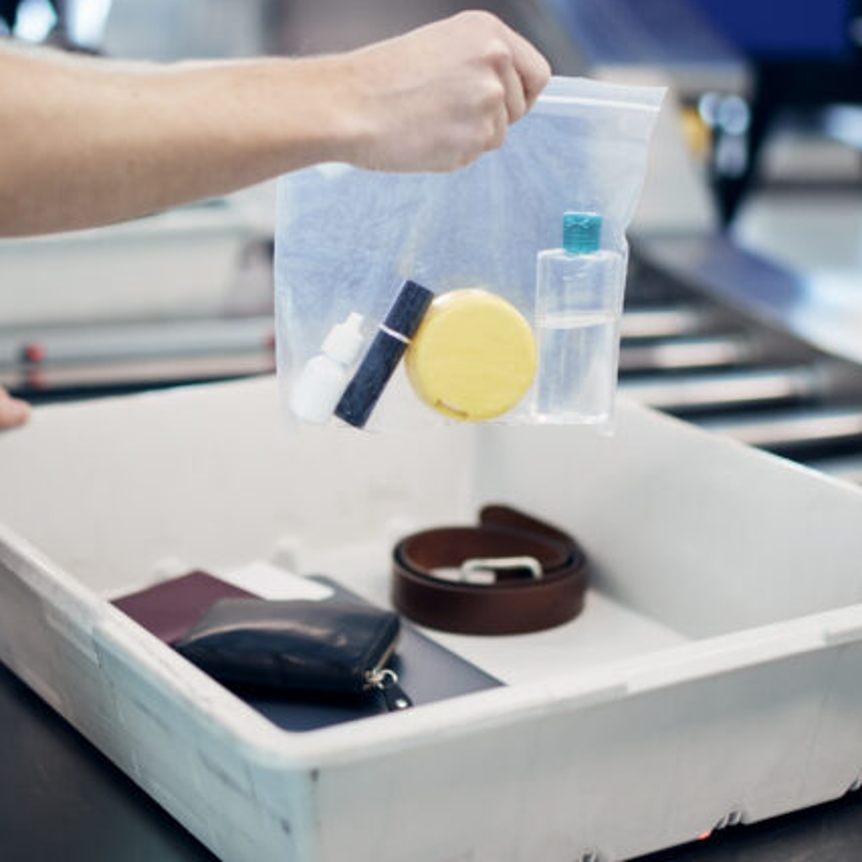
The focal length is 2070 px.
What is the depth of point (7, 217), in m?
0.877
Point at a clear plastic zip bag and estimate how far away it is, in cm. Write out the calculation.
Pixel: (465, 275)
Edges: (279, 380), (647, 162)
Apparent size = sqrt((647 - 279)^2 + (380 - 162)^2) = 428 px
Physical size ≈ 23.0 cm
Depth = focal length * physical size / apparent size = 2070 * 23.0 / 428 = 111.2 cm
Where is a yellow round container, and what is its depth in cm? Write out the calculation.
Pixel: (471, 356)
Edges: (457, 418), (489, 291)
Apparent size = sqrt((489 - 457)^2 + (418 - 291)^2) = 131 px
Physical size ≈ 6.7 cm
Depth = focal length * physical size / apparent size = 2070 * 6.7 / 131 = 105.9 cm
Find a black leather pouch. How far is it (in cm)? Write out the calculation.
Pixel: (297, 647)
Edges: (178, 638), (390, 657)
Apparent size = sqrt((390 - 178)^2 + (657 - 638)^2) = 213 px
Physical size ≈ 11.1 cm
Depth = focal length * physical size / apparent size = 2070 * 11.1 / 213 = 107.9 cm
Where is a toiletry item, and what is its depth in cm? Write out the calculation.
Pixel: (578, 324)
Edges: (574, 422), (582, 212)
Apparent size = sqrt((582 - 574)^2 + (422 - 212)^2) = 210 px
Physical size ≈ 11.6 cm
Depth = focal length * physical size / apparent size = 2070 * 11.6 / 210 = 114.3 cm
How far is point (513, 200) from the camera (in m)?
1.132
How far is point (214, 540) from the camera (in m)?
1.429
